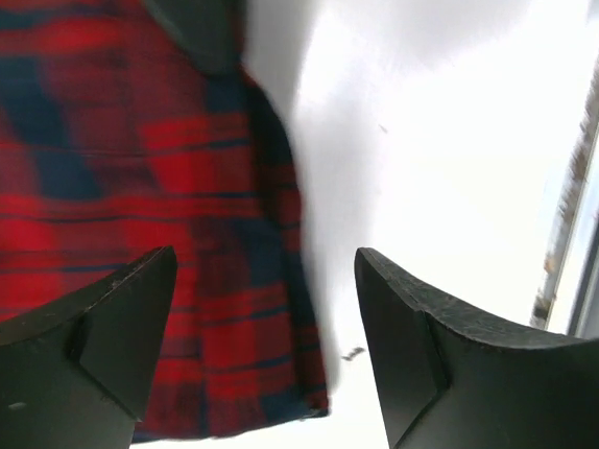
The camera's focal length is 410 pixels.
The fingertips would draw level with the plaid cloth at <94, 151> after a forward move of 5.5 cm.
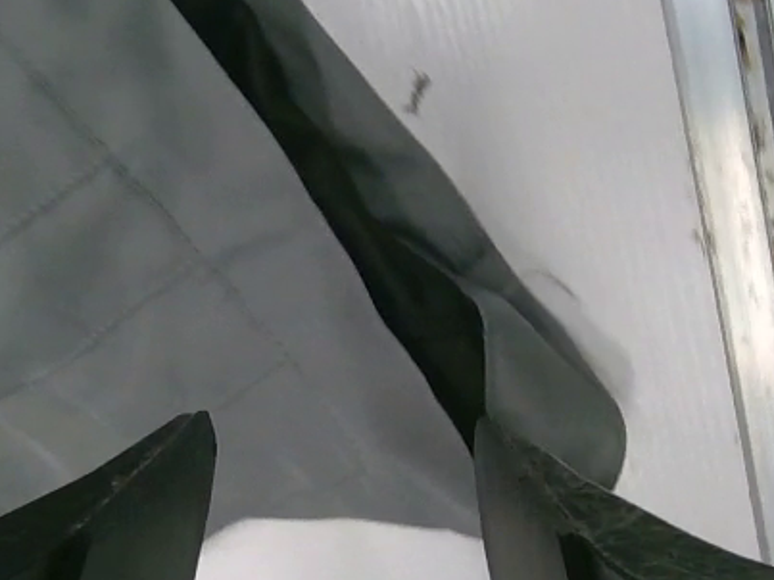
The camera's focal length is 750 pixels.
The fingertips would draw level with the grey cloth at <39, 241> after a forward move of 7.5 cm.
